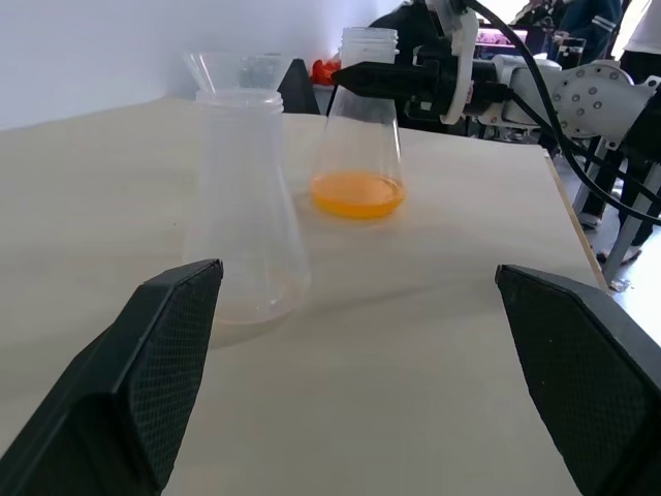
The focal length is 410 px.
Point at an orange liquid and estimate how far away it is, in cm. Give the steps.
Position in the image: (347, 193)
Endpoints: (312, 194), (403, 194)
Span in the image = 403 - 312 = 91 px
Physical span ≈ 8.8 cm
Distance = focal length × physical span / span in the image = 410 × 8.8 / 91 = 39.6 cm
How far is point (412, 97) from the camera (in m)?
0.319
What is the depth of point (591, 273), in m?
0.363
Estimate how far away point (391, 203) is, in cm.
39.3
